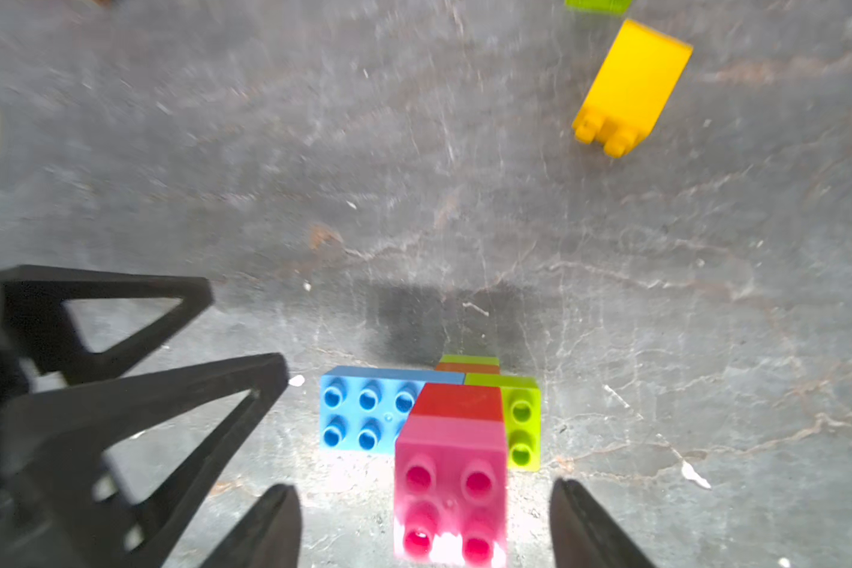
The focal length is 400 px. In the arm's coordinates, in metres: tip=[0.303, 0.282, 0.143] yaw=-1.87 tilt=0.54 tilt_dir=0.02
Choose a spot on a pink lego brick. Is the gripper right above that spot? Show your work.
Pink lego brick: pixel (450, 492)
Where the gripper would land: (437, 474)
Offset right in the image ≈ 0.003 m
Offset up in the image ≈ -0.004 m
Image right, in the arm's axes = (cos(yaw), sin(yaw)) = (cos(-1.87), sin(-1.87)) = (-0.295, -0.956)
Image up, in the arm's axes = (-sin(yaw), cos(yaw)) = (0.956, -0.295)
Move = offset right × image right + offset up × image up = 0.003 × (-0.295, -0.956) + (-0.004) × (0.956, -0.295) = (-0.005, -0.002) m
Goal = tip + move = (0.303, 0.282) + (-0.005, -0.002) = (0.298, 0.280) m
Length of the move = √((-0.005)² + (-0.002)²) = 0.005 m
Lined up (within 0.02 m)? 0.005 < 0.02, so yes
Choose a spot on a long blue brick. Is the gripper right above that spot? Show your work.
Long blue brick: pixel (366, 397)
Where the gripper would land: (437, 474)
Offset right in the image ≈ -0.041 m
Offset up in the image ≈ 0.003 m
Image right, in the arm's axes = (cos(yaw), sin(yaw)) = (cos(-1.87), sin(-1.87)) = (-0.295, -0.956)
Image up, in the arm's axes = (-sin(yaw), cos(yaw)) = (0.956, -0.295)
Move = offset right × image right + offset up × image up = -0.041 × (-0.295, -0.956) + 0.003 × (0.956, -0.295) = (0.015, 0.038) m
Goal = tip + move = (0.303, 0.282) + (0.015, 0.038) = (0.318, 0.320) m
Length of the move = √(0.015² + 0.038²) = 0.041 m
Lined up (within 0.02 m)? 0.041 ≥ 0.02, so no
